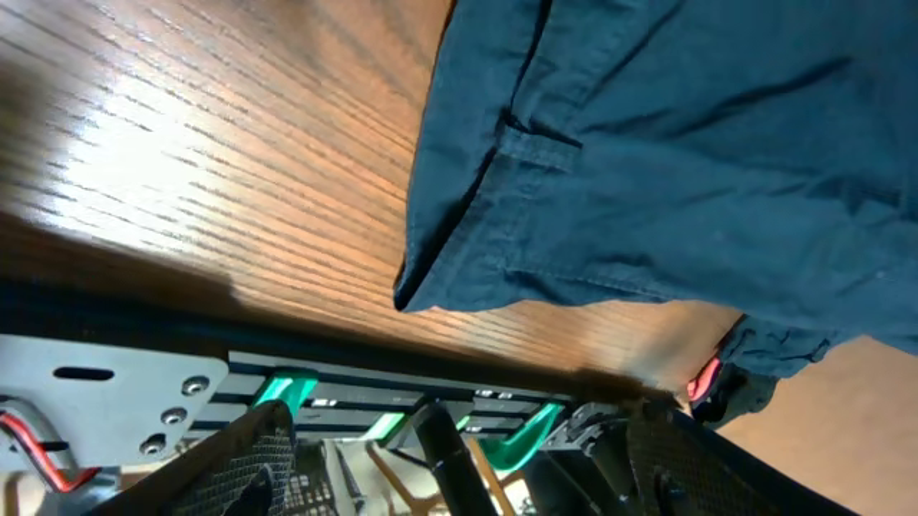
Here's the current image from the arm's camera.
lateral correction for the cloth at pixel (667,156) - 11.1cm right
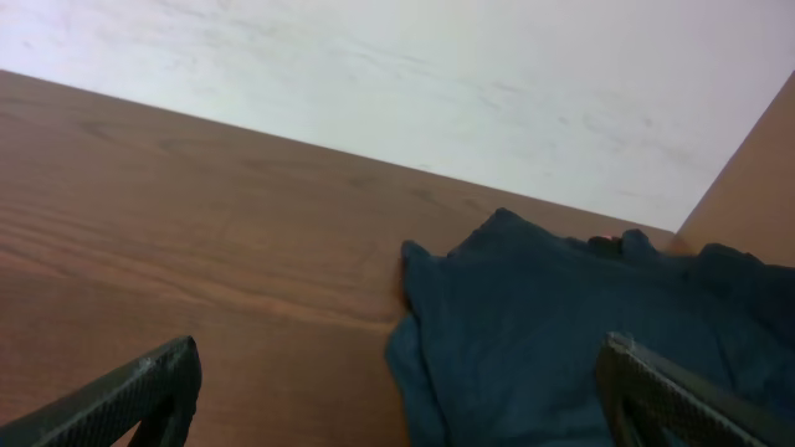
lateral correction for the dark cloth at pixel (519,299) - 9.6cm right
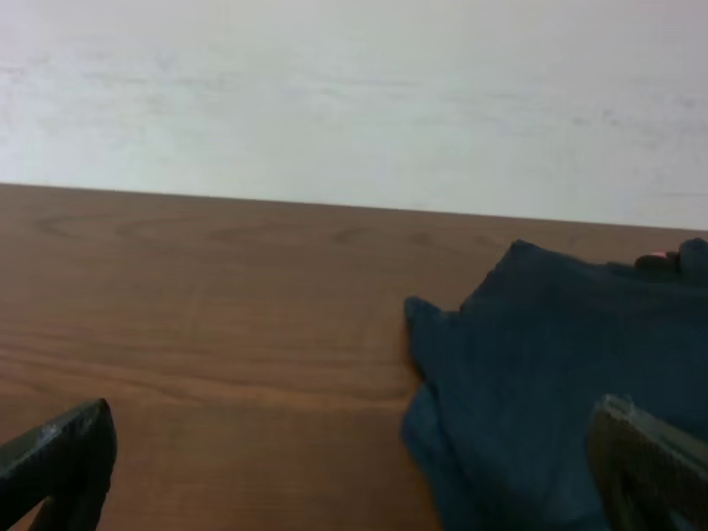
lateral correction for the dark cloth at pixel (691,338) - 21.3cm right
